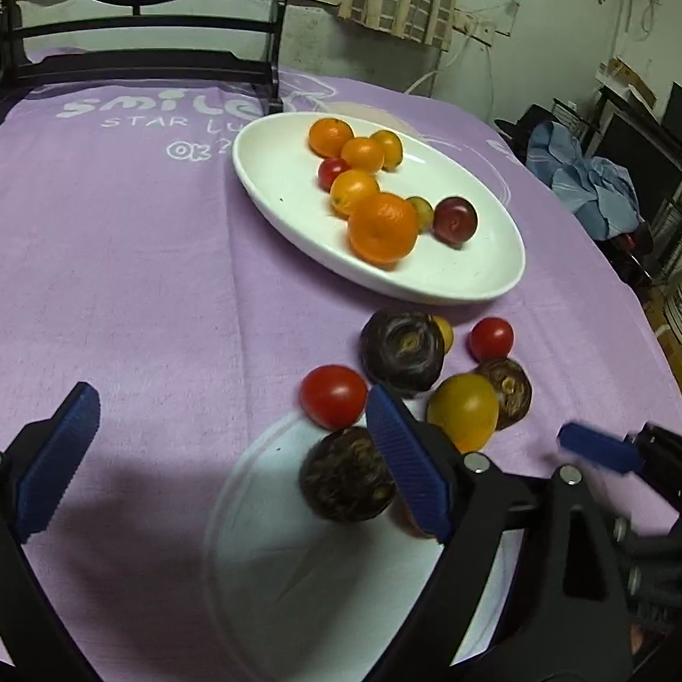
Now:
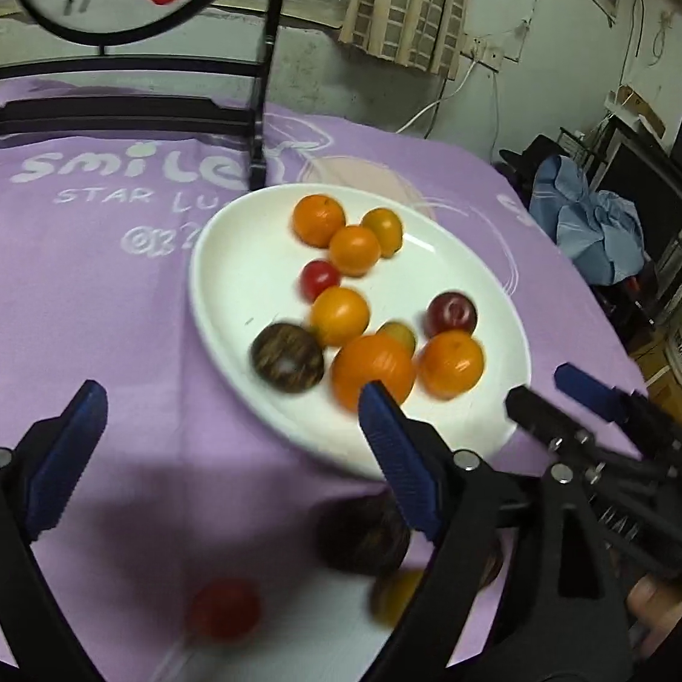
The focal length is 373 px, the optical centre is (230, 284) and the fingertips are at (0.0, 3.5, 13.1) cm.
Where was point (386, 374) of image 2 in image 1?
[392, 220]
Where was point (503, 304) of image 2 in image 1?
[499, 211]
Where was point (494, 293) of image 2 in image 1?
[490, 202]
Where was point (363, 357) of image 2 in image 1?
[372, 207]
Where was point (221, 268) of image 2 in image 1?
[254, 162]
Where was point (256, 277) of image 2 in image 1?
[282, 174]
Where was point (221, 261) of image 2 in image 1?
[254, 157]
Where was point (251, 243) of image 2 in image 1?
[276, 150]
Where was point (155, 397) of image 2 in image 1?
[207, 247]
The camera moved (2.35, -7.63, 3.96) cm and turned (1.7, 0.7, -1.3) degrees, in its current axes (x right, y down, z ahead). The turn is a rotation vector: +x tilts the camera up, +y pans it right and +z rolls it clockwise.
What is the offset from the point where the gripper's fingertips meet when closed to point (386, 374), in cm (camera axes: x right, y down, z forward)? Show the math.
Same point in image 1: (392, 220)
Lens distortion: too large to triangulate
Depth ≈ 17.2 cm
Right of the camera ≈ 7.9 cm
Down from the camera ≈ 4.5 cm
Offset = (right, down, depth) - fingertips = (7.9, 4.5, 17.2) - (0.0, 3.5, 13.1) = (7.9, 1.0, 4.1) cm
Between the fingers? no
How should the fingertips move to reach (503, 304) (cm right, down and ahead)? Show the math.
Same point in image 1: (499, 211)
Lens distortion: too large to triangulate
Depth ≈ 24.4 cm
Right of the camera ≈ 22.3 cm
Down from the camera ≈ 1.7 cm
Offset = (right, down, depth) - fingertips = (22.3, 1.7, 24.4) - (0.0, 3.5, 13.1) = (22.3, -1.8, 11.3) cm
Between the fingers? no
